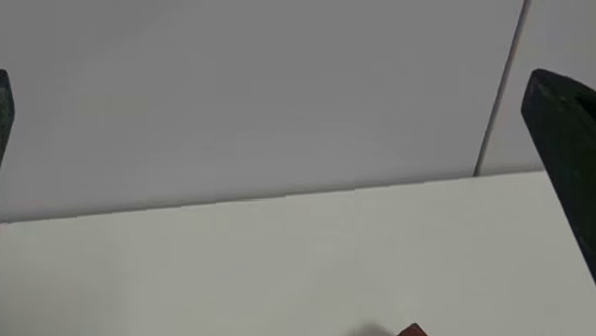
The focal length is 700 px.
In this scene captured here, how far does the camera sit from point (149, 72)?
43.2 centimetres

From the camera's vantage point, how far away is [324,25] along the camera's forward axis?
416 millimetres

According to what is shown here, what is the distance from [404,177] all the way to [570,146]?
437 millimetres

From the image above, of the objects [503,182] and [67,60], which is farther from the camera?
[503,182]

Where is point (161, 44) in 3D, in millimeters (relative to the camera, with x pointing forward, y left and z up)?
(414, 83, 75)

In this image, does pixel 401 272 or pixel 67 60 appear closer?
pixel 67 60

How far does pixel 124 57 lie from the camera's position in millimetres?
419

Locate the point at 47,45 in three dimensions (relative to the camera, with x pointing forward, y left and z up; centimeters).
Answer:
(40.4, 15.2, 7.4)

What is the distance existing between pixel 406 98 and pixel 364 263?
0.122 metres

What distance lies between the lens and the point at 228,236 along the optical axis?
1.736ft

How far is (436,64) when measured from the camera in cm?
45.4

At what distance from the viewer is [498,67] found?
463mm

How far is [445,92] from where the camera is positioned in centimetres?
47.7

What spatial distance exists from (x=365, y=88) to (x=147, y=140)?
0.154 meters

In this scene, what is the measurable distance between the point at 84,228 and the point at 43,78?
151 mm

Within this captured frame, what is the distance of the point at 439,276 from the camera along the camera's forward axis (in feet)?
1.662

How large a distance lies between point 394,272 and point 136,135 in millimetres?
204

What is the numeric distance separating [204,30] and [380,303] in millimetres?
222

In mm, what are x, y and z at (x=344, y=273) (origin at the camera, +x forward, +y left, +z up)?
(511, -31, -73)

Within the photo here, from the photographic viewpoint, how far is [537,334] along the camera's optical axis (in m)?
0.482
